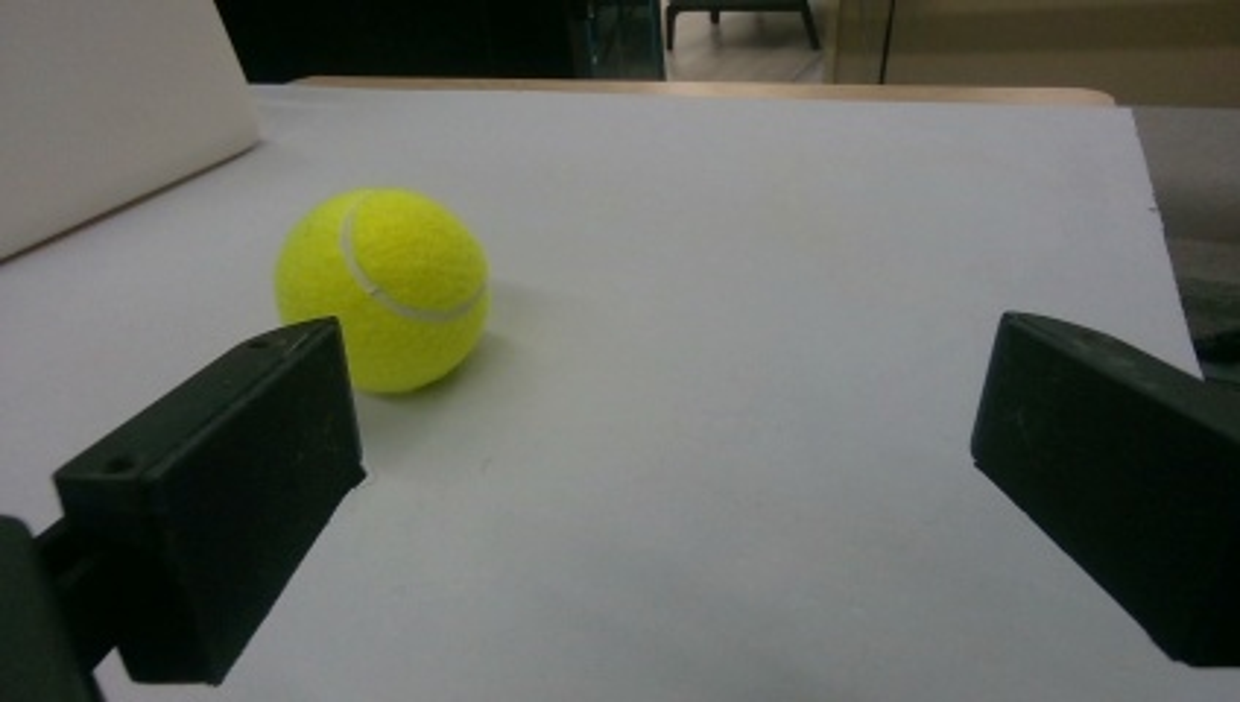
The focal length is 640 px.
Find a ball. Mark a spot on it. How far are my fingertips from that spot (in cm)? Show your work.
Where the fingertips would meet: pixel (668, 399), depth ≈ 11.2 cm
Ball: pixel (384, 291), depth ≈ 18.0 cm
Forward = object depth − fingertip depth = 18.0 − 11.2 = 6.8 cm
Right of the fingertips ≈ -7.5 cm
Down from the fingertips ≈ -2.6 cm
Distance = √(forward² + right² + down²) = √(6.8² + (-7.5)² + (-2.6)²) = 10.5 cm
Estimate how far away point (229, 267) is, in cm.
31.8
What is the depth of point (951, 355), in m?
0.195
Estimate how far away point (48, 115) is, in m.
0.354
